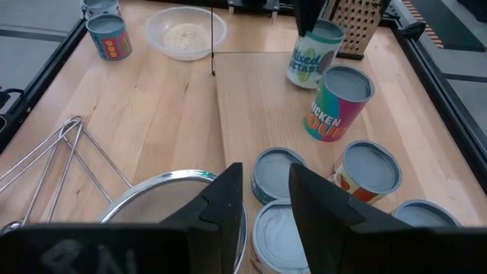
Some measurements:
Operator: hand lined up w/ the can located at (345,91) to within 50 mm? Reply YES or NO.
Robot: NO
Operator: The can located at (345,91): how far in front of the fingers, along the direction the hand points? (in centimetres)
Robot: 21.2
